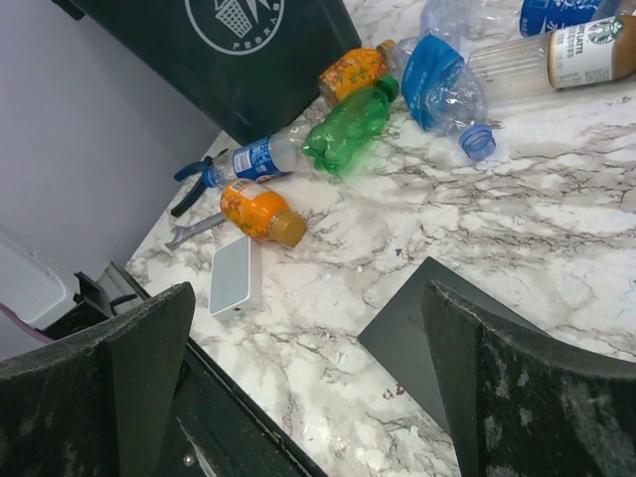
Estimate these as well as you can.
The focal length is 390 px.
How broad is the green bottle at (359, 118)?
Something like 58 mm.
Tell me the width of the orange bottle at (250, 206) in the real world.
61 mm, roughly.
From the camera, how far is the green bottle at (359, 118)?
About 472 mm from the camera.
